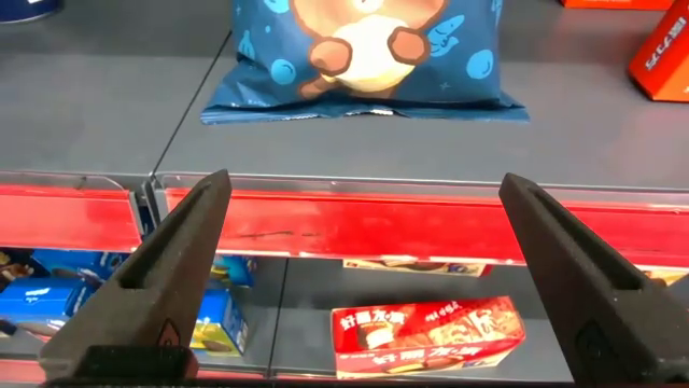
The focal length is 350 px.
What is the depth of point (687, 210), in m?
0.187
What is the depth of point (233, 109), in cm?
23.6
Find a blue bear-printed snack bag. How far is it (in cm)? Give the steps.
Position in the image: (340, 57)
Endpoints: (238, 61), (498, 58)
Apparent span = sqrt((498 - 238)^2 + (61 - 58)^2) = 260 px
Physical span: about 15.7 cm
Depth = focal length * physical span / apparent span = 350 * 15.7 / 260 = 21.1 cm
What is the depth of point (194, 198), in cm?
10.2
